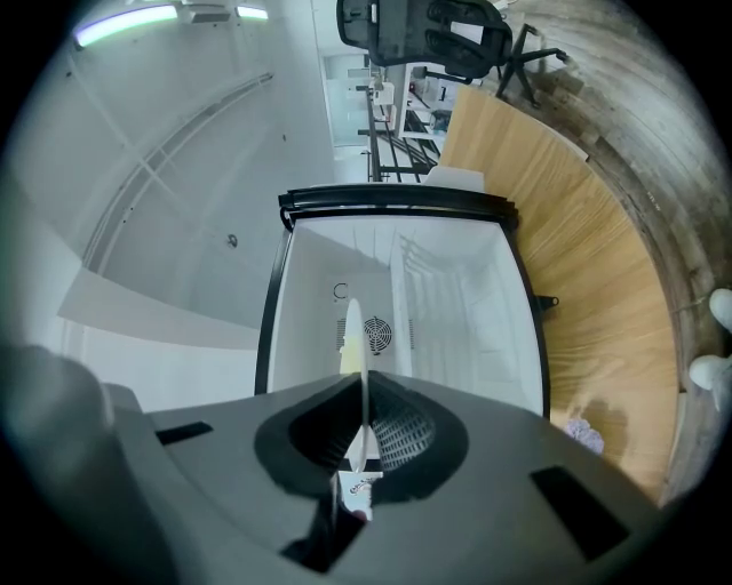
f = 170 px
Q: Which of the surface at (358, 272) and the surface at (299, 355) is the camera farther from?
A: surface at (358, 272)
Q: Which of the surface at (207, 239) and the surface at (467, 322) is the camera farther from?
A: surface at (207, 239)
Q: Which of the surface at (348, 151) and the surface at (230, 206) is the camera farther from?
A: surface at (348, 151)
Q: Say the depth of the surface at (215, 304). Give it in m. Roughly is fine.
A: 2.1
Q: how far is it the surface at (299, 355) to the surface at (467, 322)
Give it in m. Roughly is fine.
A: 0.4
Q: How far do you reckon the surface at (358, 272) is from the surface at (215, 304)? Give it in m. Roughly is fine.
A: 2.7
